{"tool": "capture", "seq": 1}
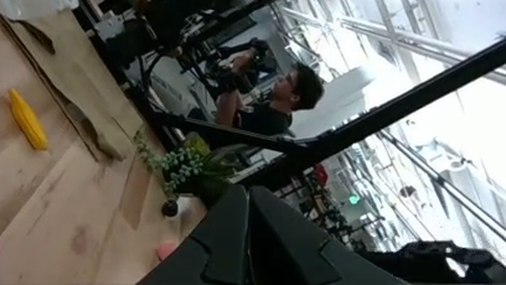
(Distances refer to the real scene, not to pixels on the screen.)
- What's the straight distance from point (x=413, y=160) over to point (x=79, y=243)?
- 15.3 ft
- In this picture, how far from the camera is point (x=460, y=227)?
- 14.7 ft
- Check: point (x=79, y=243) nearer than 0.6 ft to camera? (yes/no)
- No
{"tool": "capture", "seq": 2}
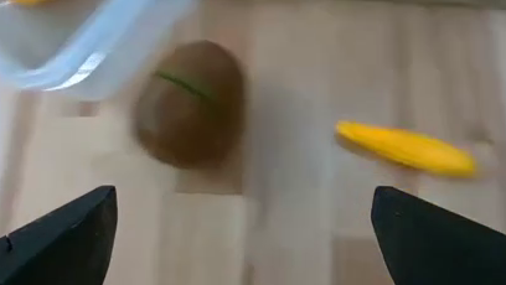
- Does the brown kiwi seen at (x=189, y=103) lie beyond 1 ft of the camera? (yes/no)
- No
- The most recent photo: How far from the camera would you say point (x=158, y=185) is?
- 0.7 ft
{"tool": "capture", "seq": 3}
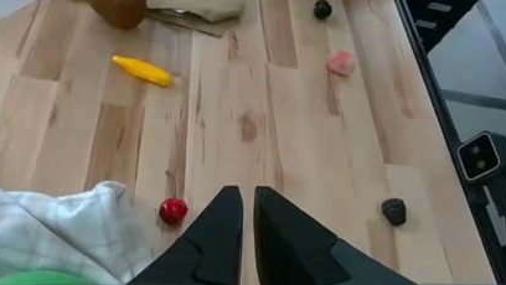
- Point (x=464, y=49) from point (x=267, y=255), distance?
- 8.5 ft
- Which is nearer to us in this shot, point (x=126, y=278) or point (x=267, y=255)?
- Point (x=267, y=255)
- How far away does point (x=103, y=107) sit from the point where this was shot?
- 1.3 ft
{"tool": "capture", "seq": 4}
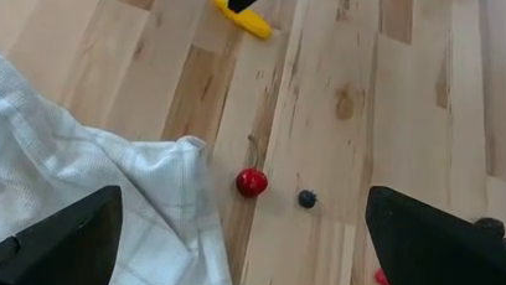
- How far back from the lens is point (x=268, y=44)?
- 1.2 ft
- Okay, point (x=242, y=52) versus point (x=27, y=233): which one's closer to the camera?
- Point (x=27, y=233)
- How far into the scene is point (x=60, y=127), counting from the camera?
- 0.8 ft
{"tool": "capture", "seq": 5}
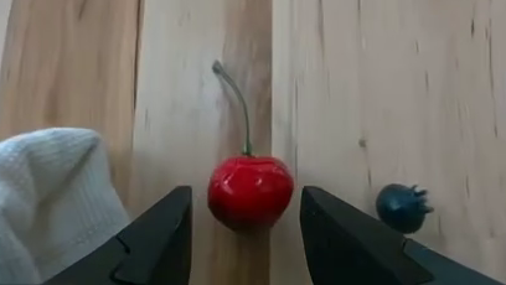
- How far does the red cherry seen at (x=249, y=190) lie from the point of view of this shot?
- 0.4 ft
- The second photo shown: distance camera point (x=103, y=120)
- 0.8 ft
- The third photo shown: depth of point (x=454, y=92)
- 6.9 ft
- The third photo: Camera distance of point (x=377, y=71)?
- 1.8 ft
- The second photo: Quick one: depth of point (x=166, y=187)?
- 0.7 ft
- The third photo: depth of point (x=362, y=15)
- 2.0 ft
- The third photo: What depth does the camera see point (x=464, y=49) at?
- 7.7 ft
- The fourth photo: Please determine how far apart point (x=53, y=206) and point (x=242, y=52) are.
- 0.7 ft
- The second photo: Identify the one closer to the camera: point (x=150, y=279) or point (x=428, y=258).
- Point (x=428, y=258)
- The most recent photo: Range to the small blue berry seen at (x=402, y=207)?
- 0.4 ft
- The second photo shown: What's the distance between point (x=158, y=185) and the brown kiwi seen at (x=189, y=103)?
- 0.2 ft
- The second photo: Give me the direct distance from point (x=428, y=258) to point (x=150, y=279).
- 0.5 ft
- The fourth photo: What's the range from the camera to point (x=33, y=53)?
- 1.0 ft
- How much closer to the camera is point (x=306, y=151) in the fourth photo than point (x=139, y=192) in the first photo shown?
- 0.6 ft
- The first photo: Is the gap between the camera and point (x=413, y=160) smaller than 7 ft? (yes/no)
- No
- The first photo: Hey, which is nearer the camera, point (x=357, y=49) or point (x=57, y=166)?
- Point (x=57, y=166)
